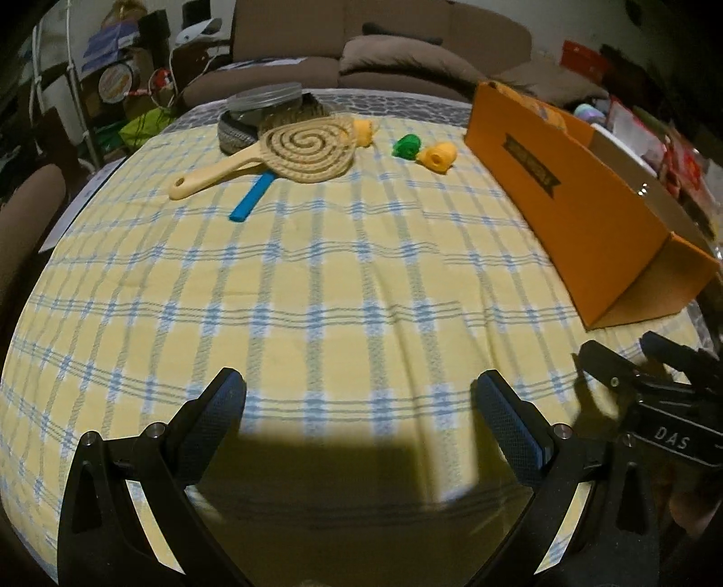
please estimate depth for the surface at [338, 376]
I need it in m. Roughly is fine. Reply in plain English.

Seen from the camera, the surface at [338, 376] lies at a depth of 0.12 m.

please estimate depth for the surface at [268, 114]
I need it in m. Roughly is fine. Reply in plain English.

Seen from the camera, the surface at [268, 114] lies at a depth of 0.22 m.

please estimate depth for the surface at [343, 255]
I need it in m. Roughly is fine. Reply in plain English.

Seen from the camera, the surface at [343, 255] lies at a depth of 0.17 m.

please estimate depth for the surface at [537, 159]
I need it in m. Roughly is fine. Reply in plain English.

Seen from the camera, the surface at [537, 159] lies at a depth of 0.18 m.

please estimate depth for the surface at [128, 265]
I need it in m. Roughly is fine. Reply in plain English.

Seen from the camera, the surface at [128, 265] lies at a depth of 0.15 m.

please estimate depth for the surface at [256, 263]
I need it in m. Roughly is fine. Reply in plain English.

Seen from the camera, the surface at [256, 263] lies at a depth of 0.16 m.

